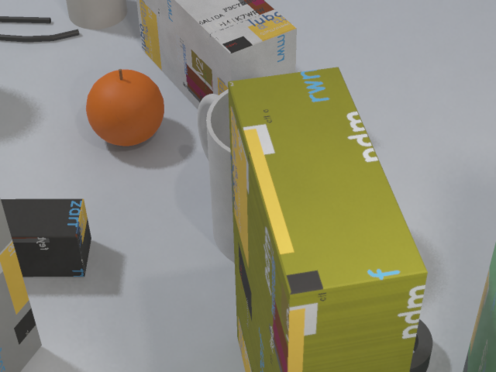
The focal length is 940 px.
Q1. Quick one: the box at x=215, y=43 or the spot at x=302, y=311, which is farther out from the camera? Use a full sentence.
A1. Between the box at x=215, y=43 and the spot at x=302, y=311, the one that lies farther from the camera is the box at x=215, y=43.

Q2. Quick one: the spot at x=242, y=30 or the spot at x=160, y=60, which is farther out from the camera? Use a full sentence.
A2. Between the spot at x=242, y=30 and the spot at x=160, y=60, the one that lies farther from the camera is the spot at x=160, y=60.

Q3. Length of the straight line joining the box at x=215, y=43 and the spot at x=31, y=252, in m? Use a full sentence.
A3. The actual distance between the box at x=215, y=43 and the spot at x=31, y=252 is close to 0.221 m.

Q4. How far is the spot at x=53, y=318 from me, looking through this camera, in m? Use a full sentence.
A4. Along the camera's viewing axis, the spot at x=53, y=318 is 0.683 m out.

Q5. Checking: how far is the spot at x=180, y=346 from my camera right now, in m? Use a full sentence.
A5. The spot at x=180, y=346 is at a depth of 0.663 m.

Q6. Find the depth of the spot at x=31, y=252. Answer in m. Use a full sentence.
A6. From the look of it, the spot at x=31, y=252 is 0.689 m from the camera.

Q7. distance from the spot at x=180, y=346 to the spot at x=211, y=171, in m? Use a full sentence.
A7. Measured in 3D, the distance from the spot at x=180, y=346 to the spot at x=211, y=171 is 0.127 m.

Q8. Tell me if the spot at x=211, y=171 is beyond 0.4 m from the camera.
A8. yes

